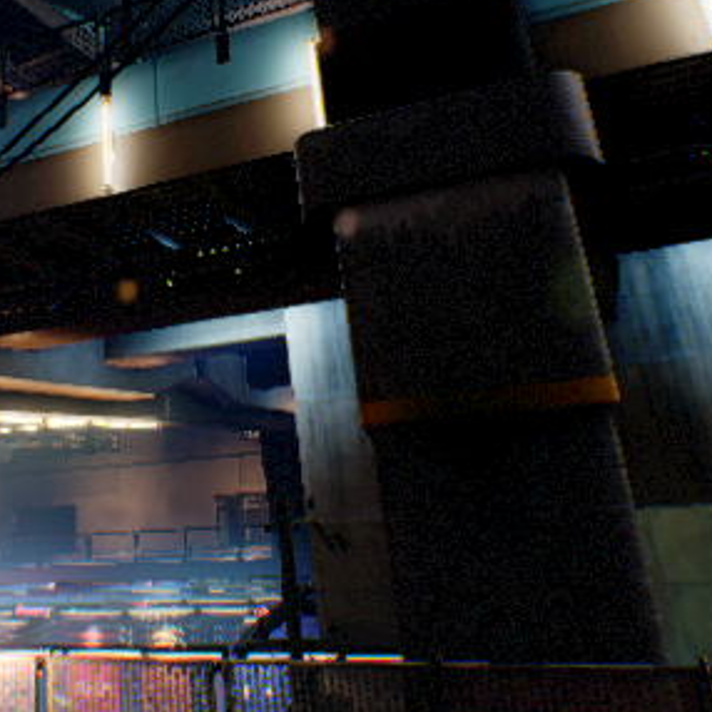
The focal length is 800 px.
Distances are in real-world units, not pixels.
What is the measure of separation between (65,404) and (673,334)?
54.0 ft

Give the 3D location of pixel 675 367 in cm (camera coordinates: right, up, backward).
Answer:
(687, 5, -1979)

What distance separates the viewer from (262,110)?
43.5ft

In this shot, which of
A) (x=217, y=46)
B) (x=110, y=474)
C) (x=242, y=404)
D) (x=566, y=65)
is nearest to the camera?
(x=566, y=65)

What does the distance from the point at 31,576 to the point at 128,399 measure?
14.6 meters

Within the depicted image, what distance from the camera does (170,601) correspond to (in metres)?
34.1

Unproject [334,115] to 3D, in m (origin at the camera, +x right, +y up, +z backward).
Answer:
(-0.35, 3.78, -12.13)

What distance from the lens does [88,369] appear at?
22.8 meters

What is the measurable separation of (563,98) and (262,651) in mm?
14204

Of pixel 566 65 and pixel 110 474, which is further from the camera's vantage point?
pixel 110 474

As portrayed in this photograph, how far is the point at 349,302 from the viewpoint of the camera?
11.9m

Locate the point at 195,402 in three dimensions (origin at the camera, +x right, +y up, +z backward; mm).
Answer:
(-6640, -1669, -32566)

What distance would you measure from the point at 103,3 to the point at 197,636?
2554 centimetres

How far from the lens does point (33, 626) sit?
2372cm

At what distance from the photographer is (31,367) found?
66.1 feet

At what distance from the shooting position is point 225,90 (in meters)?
13.4

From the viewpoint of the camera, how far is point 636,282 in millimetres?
20099

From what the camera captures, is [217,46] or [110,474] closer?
[217,46]

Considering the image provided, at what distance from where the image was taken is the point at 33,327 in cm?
1812

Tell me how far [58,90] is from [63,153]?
4.48 ft

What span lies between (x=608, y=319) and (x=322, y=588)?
9457 mm

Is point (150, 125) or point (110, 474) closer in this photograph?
point (150, 125)

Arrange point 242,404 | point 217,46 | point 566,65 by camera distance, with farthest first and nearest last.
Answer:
point 242,404 > point 217,46 > point 566,65
